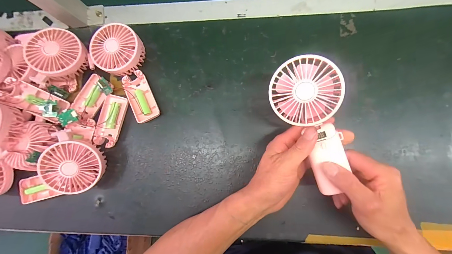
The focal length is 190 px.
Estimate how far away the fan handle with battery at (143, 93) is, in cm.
36.0
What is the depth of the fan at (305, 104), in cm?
25.3
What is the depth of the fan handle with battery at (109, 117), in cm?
35.4
